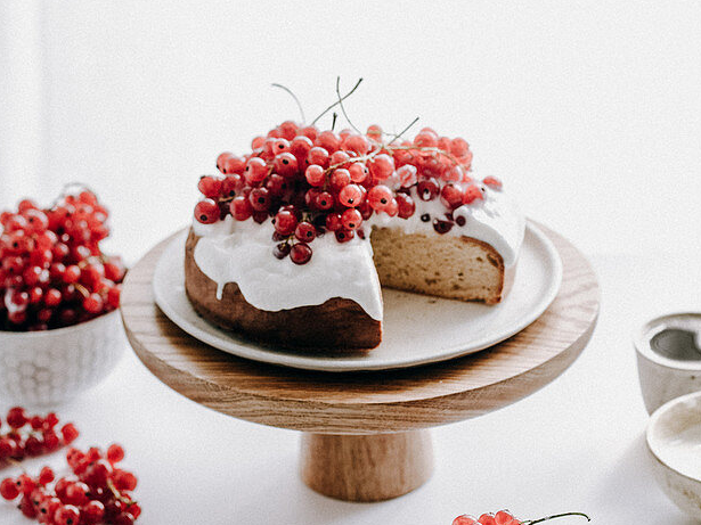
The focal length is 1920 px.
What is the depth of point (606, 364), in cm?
139.6
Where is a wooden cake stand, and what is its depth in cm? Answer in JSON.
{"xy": [366, 404], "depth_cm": 108.0}
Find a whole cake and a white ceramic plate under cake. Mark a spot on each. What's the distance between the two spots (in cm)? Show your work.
Whole cake: at (344, 234), depth ≈ 113.4 cm
White ceramic plate under cake: at (401, 316), depth ≈ 119.0 cm
Offset in the image plane ≈ 6.0 cm
Depth offset = 119.0 - 113.4 = 5.6 cm
Total distance = √(offset in the image plane² + depth offset²) = √(6.0² + 5.6²) = 8.2 cm
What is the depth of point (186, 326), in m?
1.15
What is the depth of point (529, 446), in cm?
128.1
